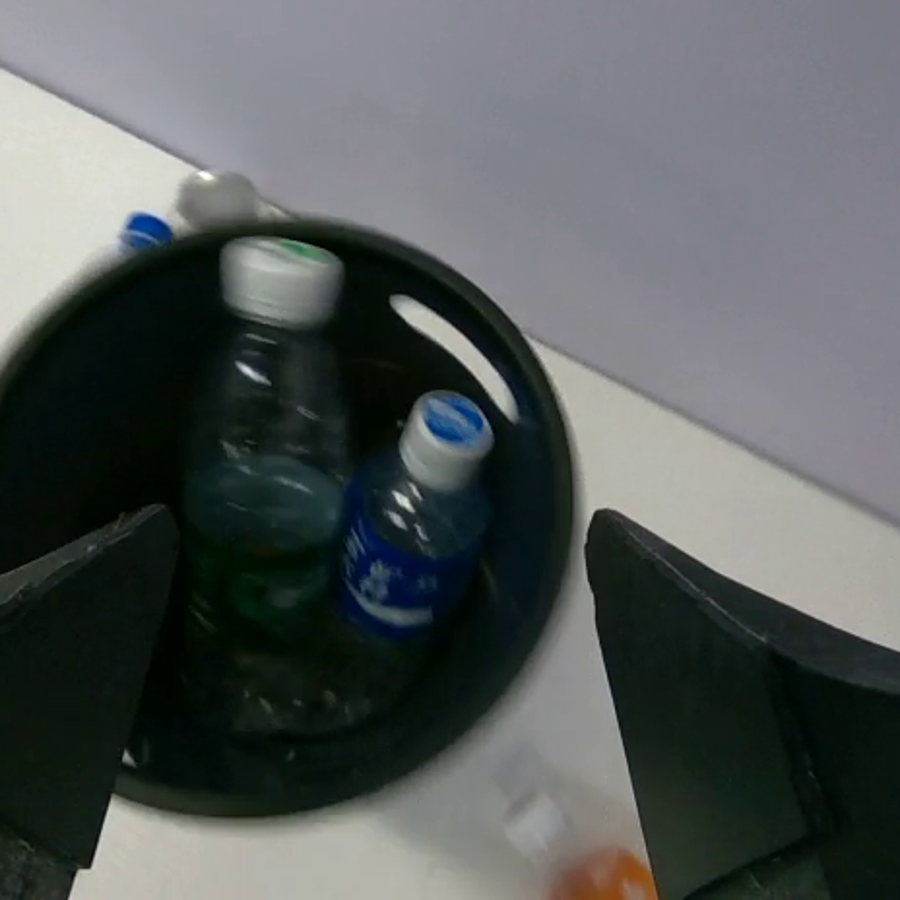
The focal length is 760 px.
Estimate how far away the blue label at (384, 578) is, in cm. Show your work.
Physical size ≈ 4.9 cm
Edges: (341, 565), (456, 601)
Apparent size = sqrt((456 - 341)^2 + (601 - 565)^2) = 121 px
Distance from the camera = focal length * physical size / apparent size = 760 * 4.9 / 121 = 30.8 cm
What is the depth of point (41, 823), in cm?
9.9
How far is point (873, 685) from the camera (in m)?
0.07
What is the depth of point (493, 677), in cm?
22.0
